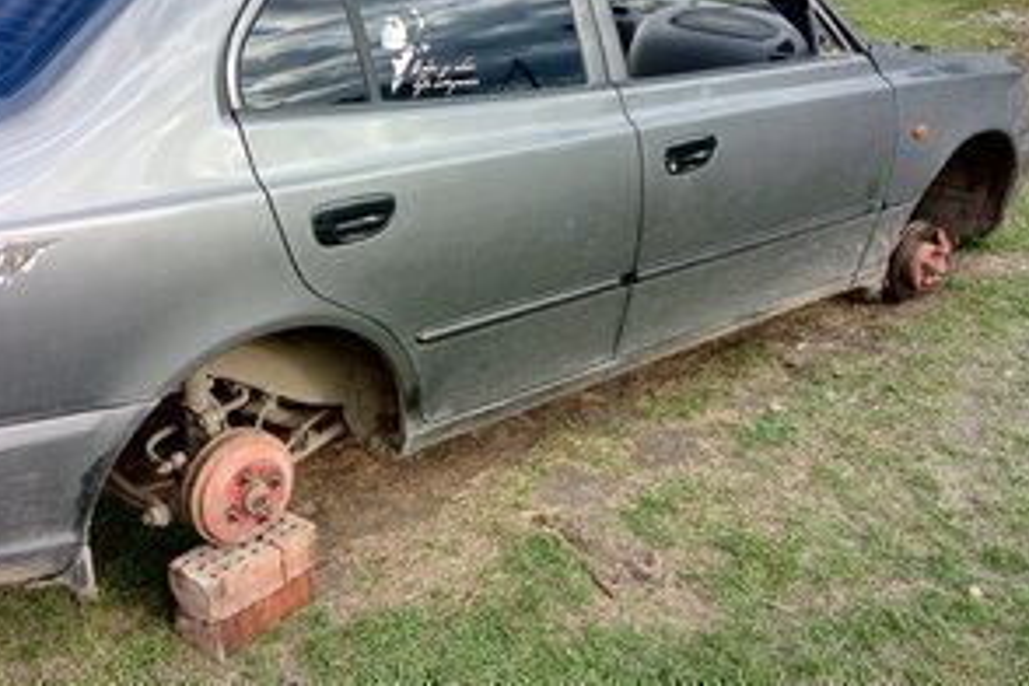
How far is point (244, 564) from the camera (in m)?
2.64
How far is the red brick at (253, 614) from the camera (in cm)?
264.5
